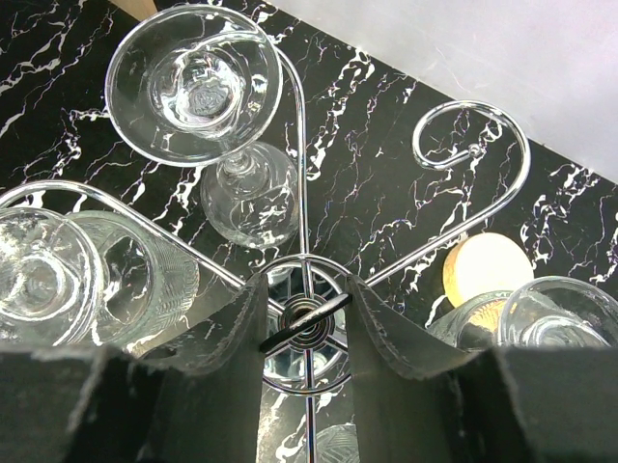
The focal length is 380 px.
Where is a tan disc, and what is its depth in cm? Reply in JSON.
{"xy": [488, 262], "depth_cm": 46.0}
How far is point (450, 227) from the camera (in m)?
0.508
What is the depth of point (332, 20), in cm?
53.2
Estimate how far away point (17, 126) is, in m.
0.495
